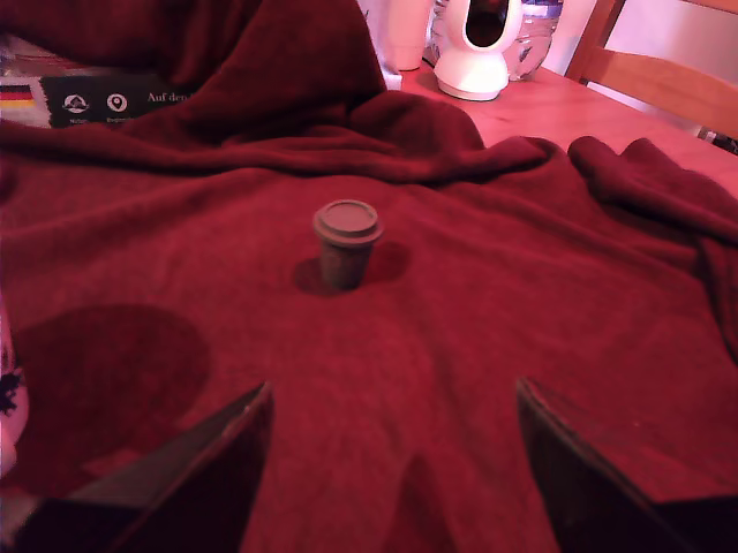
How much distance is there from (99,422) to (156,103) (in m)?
0.25

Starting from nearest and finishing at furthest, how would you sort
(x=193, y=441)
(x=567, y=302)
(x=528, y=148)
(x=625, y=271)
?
1. (x=193, y=441)
2. (x=567, y=302)
3. (x=625, y=271)
4. (x=528, y=148)

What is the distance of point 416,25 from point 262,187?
36.3cm

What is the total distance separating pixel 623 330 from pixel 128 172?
321mm

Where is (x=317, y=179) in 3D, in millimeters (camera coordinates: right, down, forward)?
(-39, -74, 376)

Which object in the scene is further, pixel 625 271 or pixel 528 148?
pixel 528 148

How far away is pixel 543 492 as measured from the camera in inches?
4.36

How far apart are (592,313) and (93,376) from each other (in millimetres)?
246

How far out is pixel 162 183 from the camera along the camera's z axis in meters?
0.34

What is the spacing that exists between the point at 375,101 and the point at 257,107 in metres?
0.09

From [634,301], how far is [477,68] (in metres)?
0.35

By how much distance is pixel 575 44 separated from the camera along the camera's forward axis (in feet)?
2.52

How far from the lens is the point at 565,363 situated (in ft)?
0.83

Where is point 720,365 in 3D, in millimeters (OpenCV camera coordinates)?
(175, 43, 263)

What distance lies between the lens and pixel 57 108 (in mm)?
354

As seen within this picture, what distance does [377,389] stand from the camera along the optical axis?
227mm

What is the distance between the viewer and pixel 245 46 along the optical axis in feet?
1.17

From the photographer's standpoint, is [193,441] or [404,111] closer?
[193,441]

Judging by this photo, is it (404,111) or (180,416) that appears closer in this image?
(180,416)

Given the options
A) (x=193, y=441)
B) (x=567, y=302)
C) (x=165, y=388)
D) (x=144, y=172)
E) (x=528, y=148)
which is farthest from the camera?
(x=528, y=148)

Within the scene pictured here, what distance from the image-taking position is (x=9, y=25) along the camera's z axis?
0.31 m

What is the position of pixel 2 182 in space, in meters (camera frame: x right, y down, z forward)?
(-0.226, -0.060, 0.319)

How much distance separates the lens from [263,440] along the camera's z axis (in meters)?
0.12
